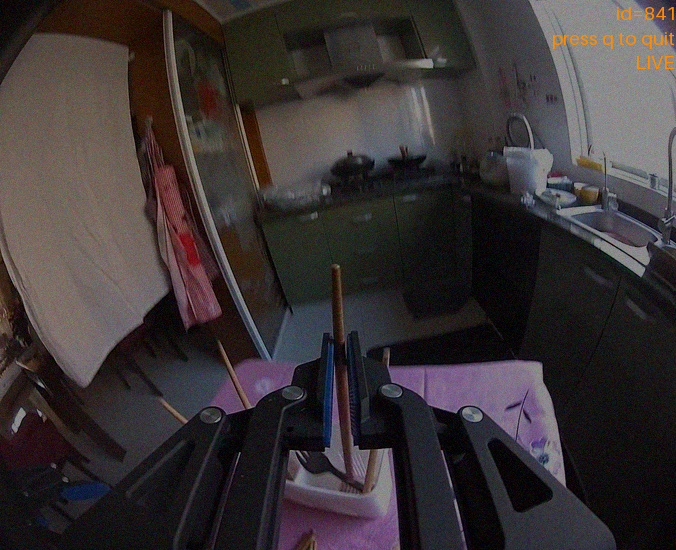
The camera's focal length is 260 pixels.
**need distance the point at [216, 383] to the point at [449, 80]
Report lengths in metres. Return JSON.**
{"answer_m": 2.93}

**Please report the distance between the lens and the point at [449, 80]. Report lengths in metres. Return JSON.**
{"answer_m": 1.57}

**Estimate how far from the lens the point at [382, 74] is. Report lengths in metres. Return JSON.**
{"answer_m": 1.34}

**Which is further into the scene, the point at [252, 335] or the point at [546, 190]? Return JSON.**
{"answer": "point at [252, 335]"}

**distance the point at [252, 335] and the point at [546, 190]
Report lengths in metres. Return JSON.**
{"answer_m": 1.63}

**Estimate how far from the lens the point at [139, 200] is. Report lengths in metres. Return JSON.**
{"answer_m": 0.94}

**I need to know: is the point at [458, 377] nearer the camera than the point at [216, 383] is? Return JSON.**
{"answer": true}

